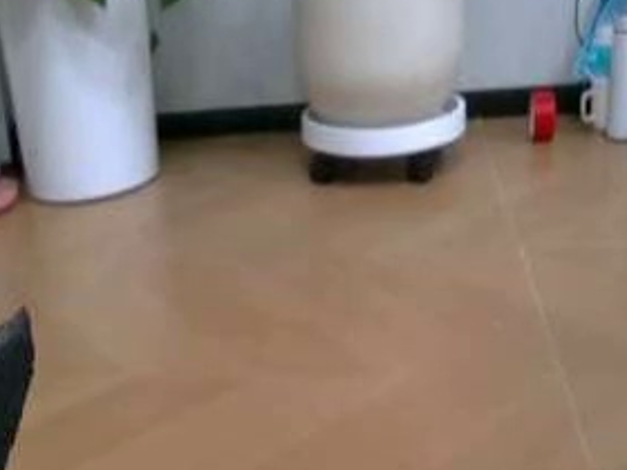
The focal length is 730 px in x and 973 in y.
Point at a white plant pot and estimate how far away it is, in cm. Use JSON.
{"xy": [77, 54], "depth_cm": 170.5}
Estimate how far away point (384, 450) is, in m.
0.879
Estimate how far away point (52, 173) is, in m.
1.796
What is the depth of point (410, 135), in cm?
161.0
